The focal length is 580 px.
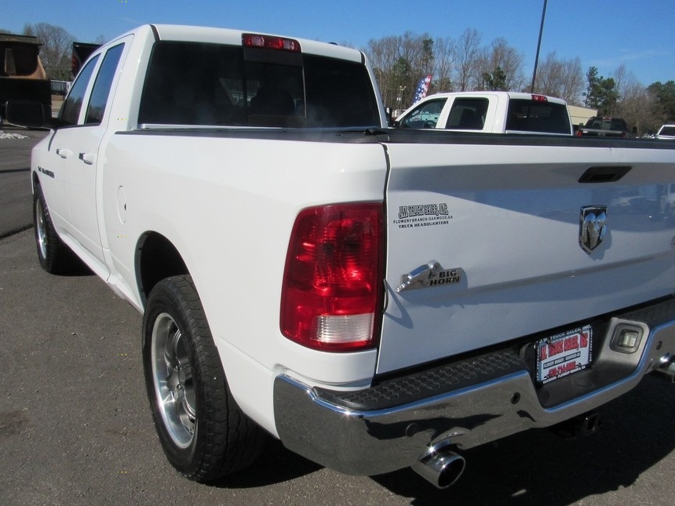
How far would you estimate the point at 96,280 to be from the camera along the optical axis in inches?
221

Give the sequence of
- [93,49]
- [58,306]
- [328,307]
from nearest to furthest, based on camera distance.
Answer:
[328,307] < [58,306] < [93,49]

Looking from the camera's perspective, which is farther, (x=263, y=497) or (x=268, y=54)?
(x=268, y=54)

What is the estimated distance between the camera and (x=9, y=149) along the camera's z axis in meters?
18.5

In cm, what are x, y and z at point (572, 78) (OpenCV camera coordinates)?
(1984, -1470, 4866)

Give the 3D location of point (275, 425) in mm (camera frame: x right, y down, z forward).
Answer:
(-209, 581, 1963)

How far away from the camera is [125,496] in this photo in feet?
8.46

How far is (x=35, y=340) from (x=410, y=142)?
3.54 metres

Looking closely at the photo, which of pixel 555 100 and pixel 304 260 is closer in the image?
pixel 304 260

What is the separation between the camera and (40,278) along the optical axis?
568cm

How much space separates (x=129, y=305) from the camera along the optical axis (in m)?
5.00

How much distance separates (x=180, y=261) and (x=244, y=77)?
61.7 inches

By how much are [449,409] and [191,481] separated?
142cm

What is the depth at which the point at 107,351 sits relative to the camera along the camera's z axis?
4077 mm

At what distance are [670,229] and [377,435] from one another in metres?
1.77

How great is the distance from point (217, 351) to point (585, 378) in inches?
60.9

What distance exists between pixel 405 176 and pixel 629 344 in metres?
1.51

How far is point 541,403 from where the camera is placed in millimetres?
2197

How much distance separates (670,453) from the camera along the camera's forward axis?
300 cm

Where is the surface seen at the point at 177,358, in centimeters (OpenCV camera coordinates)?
(-76, 50, 280)

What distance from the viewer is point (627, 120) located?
52.6 meters

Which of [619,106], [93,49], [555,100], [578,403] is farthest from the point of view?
[619,106]

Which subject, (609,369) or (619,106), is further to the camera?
(619,106)
